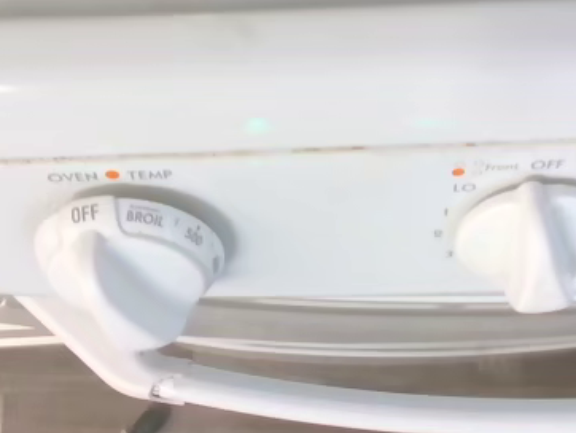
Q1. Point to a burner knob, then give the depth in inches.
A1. column 535, row 241, 11.2 inches

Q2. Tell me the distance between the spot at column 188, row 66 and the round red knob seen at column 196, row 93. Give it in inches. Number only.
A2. Not found.

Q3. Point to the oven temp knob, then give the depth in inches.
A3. column 128, row 268, 11.5 inches

